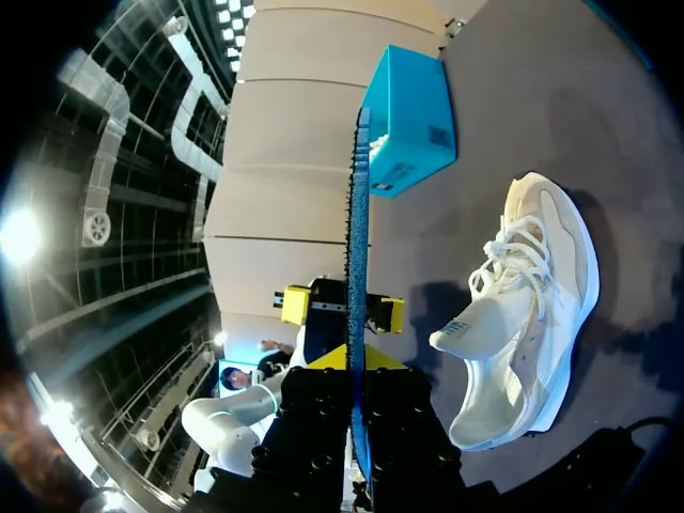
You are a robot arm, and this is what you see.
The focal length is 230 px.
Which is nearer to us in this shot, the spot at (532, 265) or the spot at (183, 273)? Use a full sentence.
Comparing the spot at (532, 265) with the spot at (183, 273), the nearer to the camera is the spot at (532, 265).
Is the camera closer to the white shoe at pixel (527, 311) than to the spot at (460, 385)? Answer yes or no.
Yes
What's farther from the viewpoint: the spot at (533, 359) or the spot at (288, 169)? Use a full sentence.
Of the two, the spot at (533, 359) and the spot at (288, 169), the farther is the spot at (288, 169).
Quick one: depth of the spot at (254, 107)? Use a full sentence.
The distance from the camera to the spot at (254, 107) is 1420 mm.
